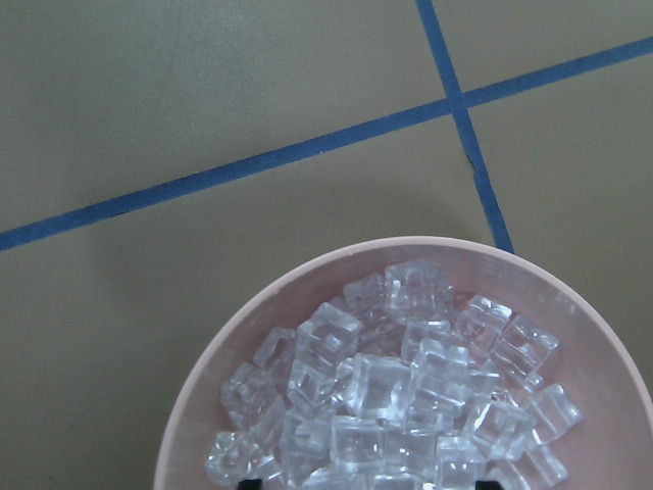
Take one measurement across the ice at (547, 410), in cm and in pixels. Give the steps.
Actual size ≈ 2.3 cm
Opposite edges: (536, 393), (563, 434)
Size in the image = √((563 − 536)² + (434 − 393)²) = 49 px
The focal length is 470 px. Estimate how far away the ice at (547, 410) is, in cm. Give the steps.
Depth = focal length × actual size ÷ size in the image = 470 × 2.3 ÷ 49 = 22.1 cm
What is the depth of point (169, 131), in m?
0.276
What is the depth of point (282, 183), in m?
0.280
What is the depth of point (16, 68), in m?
0.271
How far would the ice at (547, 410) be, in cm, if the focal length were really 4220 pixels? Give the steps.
Depth = focal length × actual size ÷ size in the image = 4220 × 2.3 ÷ 49 = 198.1 cm
